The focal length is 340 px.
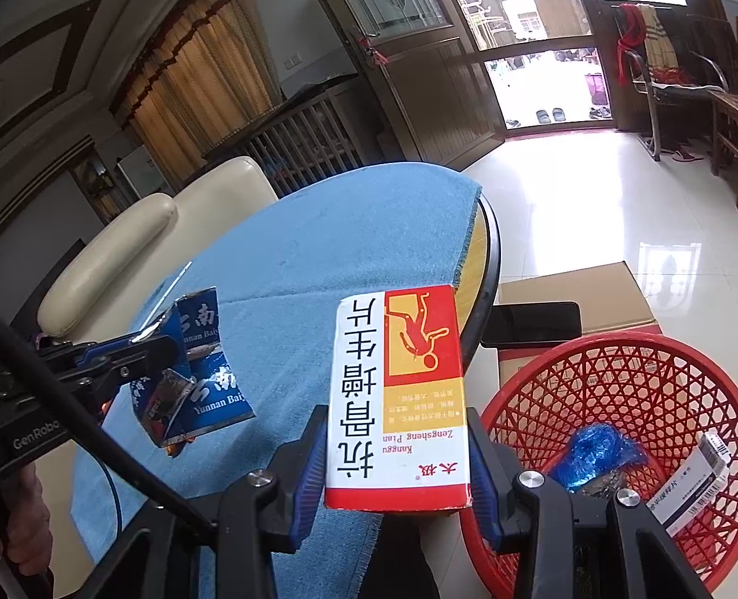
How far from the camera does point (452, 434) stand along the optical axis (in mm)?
92

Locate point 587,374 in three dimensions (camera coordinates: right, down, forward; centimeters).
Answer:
(19.4, 6.5, 25.1)

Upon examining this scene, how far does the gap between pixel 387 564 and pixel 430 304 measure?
192mm

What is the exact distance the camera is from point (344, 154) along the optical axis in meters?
2.12

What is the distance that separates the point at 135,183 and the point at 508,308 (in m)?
4.82

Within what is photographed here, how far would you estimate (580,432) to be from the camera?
0.26 m

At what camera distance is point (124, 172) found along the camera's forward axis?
3392 millimetres

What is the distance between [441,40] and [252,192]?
1.64 m

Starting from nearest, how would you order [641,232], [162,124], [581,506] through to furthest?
[581,506] < [641,232] < [162,124]

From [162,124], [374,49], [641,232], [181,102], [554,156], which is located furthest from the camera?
[162,124]

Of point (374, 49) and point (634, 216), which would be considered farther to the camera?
point (374, 49)

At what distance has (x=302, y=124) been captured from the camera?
2032 millimetres

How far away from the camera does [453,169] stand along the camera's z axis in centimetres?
204.0

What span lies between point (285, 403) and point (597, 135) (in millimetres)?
2632

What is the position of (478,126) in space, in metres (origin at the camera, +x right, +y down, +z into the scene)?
(0.753, -1.243, 2.096)

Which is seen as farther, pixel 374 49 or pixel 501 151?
pixel 501 151

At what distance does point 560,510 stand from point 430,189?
1.562 ft

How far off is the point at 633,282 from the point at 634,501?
1.566ft

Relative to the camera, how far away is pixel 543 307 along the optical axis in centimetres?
43.7

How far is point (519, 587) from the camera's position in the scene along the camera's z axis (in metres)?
0.04

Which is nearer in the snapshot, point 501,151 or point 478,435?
point 478,435

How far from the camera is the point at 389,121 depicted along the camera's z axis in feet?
5.55

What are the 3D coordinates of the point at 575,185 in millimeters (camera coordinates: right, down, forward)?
(1045, -610, 1444)
